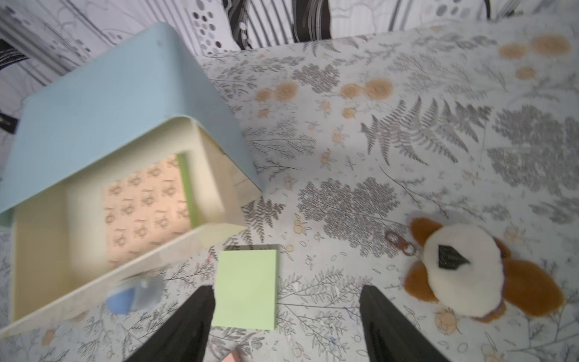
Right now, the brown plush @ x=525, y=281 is 20.7 cm from the gripper tips.
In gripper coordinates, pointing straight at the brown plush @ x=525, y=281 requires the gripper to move down.
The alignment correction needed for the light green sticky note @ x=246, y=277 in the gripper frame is 5.2 cm to the left and 12.3 cm down.
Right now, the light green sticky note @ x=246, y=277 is 17.4 cm from the gripper tips.
